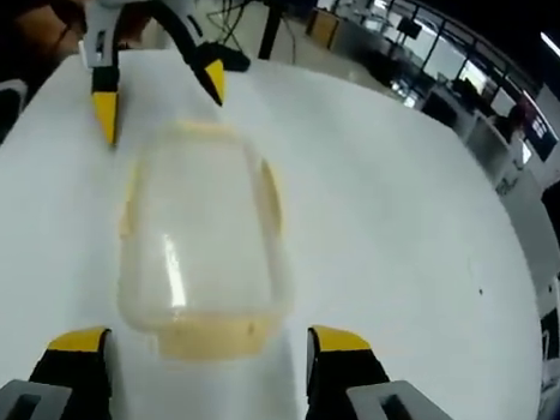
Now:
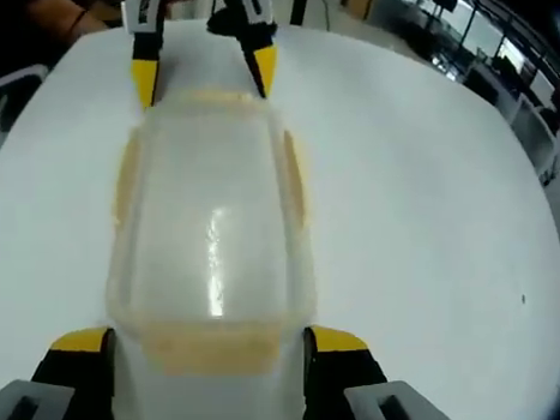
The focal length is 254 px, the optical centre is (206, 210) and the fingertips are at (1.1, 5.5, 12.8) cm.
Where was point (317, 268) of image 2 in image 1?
[293, 270]
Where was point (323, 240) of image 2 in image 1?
[296, 247]
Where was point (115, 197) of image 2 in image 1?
[125, 213]
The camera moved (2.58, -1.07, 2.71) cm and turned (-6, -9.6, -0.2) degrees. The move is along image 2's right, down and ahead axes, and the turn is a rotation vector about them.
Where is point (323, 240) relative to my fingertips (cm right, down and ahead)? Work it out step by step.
Same point in image 1: (296, 247)
Lens distortion: too large to triangulate
Depth by eye ≈ 14.7 cm
Right of the camera ≈ 7.3 cm
Down from the camera ≈ 1.9 cm
Offset = (right, down, depth) - fingertips = (7.3, 1.9, 14.7) - (1.1, 5.5, 12.8) = (6.2, -3.6, 1.9) cm
Between the fingers? no
